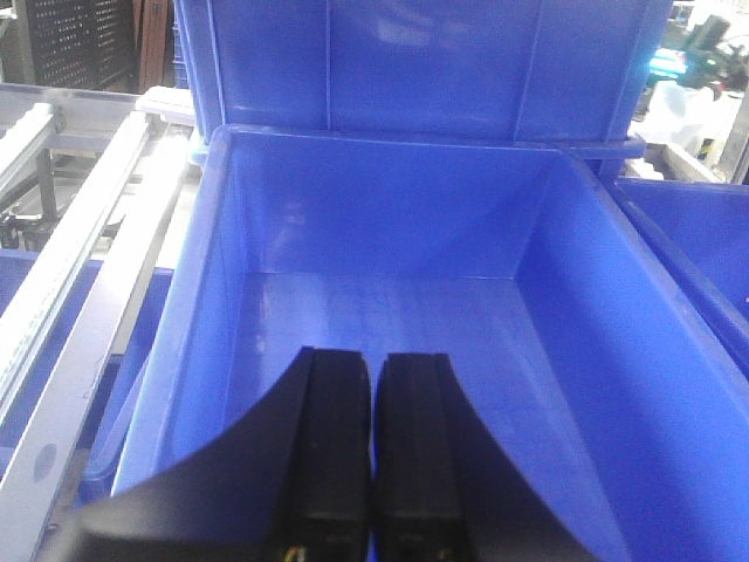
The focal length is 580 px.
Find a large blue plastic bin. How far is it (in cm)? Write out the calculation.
Location: (540, 70)
Opposite edges: (190, 81), (644, 81)
Apparent size = 644 - 190 = 454 px
True size: about 43.4 cm
Distance = focal length * true size / apparent size = 580 * 43.4 / 454 = 55.4 cm
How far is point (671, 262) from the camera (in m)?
0.478
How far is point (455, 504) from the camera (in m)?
0.072
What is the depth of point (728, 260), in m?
0.676
